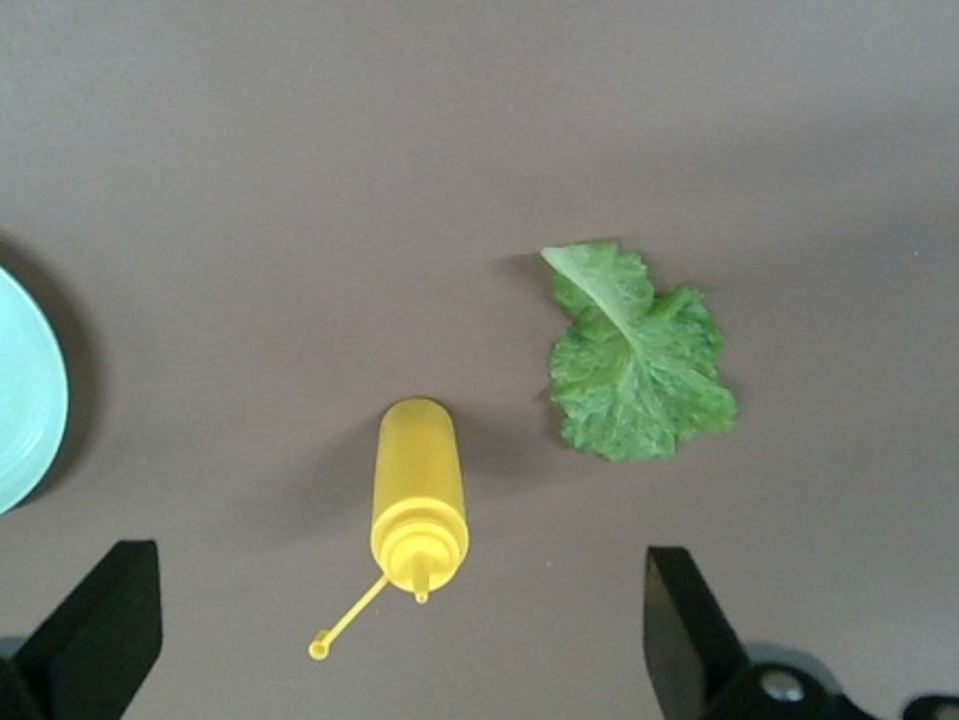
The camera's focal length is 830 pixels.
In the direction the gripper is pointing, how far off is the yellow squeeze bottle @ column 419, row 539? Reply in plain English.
214 mm or so.

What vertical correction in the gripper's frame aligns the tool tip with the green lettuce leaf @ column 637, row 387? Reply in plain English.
Go 59 mm down.

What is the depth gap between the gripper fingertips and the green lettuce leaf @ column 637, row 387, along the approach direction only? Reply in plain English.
Still 350 mm.

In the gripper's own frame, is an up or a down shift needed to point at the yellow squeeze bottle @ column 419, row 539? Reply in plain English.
Move down.

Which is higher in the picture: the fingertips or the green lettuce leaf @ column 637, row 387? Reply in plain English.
In the picture, the green lettuce leaf @ column 637, row 387 appears higher than the fingertips.

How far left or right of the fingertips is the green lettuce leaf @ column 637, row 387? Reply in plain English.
About 123 mm to the right.

